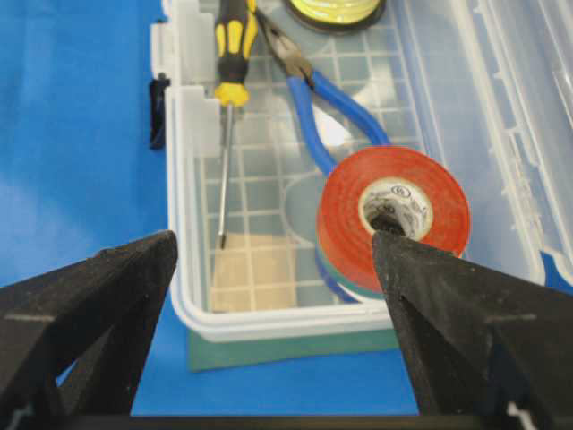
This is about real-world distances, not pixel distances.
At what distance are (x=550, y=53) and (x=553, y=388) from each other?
0.366 m

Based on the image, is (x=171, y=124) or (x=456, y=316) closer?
(x=456, y=316)

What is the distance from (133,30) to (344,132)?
0.168 meters

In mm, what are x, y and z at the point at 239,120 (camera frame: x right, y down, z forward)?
(-29, -70, 394)

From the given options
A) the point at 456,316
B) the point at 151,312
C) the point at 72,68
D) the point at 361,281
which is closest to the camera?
the point at 456,316

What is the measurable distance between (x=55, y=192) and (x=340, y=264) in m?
0.191

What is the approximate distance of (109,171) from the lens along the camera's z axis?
373 millimetres

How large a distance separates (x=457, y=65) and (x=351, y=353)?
0.186m

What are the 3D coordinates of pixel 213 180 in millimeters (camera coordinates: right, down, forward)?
(-45, -28, 377)

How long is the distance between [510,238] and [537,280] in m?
0.030

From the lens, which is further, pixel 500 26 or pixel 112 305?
pixel 500 26

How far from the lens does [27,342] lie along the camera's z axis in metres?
0.083

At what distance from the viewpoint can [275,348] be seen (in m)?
0.335

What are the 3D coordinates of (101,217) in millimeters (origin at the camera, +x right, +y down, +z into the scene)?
(-112, -4, 360)

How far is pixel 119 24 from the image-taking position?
41.9 centimetres

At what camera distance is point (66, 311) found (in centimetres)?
9.4

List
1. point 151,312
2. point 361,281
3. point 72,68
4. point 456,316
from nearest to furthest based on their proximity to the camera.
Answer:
point 456,316, point 151,312, point 361,281, point 72,68

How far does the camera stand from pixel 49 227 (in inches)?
13.95

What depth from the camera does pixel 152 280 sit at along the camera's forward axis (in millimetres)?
139

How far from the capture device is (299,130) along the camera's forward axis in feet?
1.296

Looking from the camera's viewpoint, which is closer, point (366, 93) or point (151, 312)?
point (151, 312)

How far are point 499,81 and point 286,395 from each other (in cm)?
21.7

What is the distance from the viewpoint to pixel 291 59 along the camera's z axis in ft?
1.313
